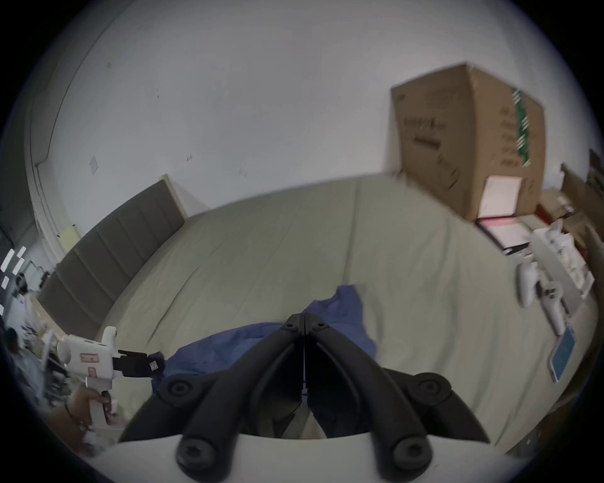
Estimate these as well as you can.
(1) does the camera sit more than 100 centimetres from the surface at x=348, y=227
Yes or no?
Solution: no
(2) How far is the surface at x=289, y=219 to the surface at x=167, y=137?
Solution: 106.2 centimetres
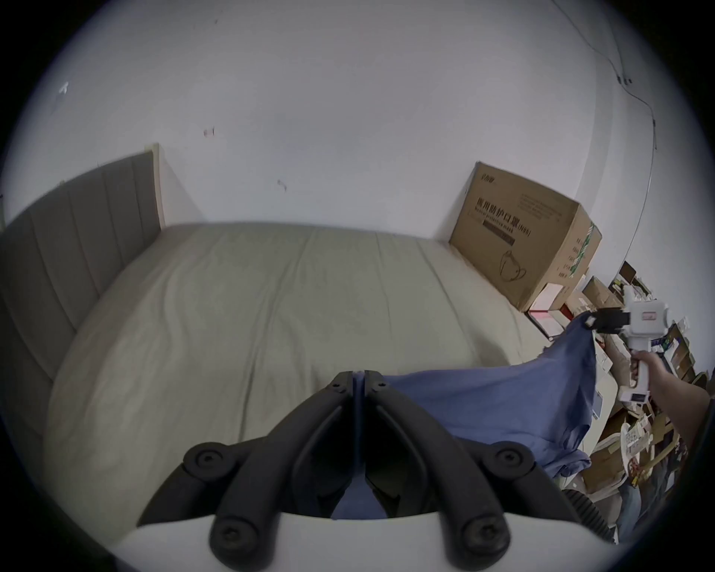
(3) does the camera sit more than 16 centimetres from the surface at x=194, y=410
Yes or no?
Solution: yes
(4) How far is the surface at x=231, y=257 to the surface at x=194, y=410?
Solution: 47.4 centimetres
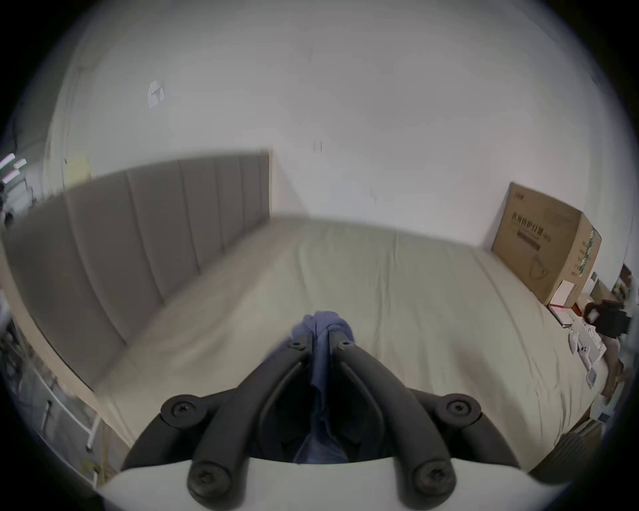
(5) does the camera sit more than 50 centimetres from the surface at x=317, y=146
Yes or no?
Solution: yes
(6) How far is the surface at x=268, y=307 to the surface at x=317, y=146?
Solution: 85.3 centimetres
